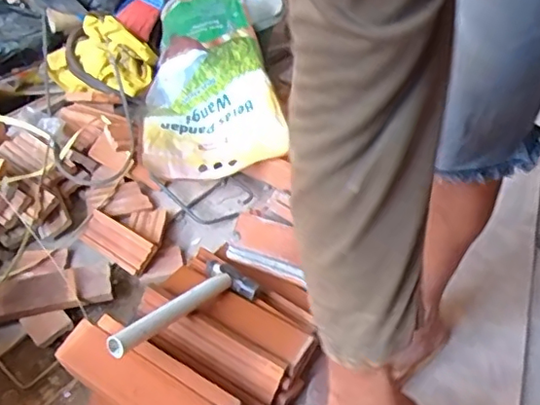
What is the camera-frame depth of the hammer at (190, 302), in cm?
77.3
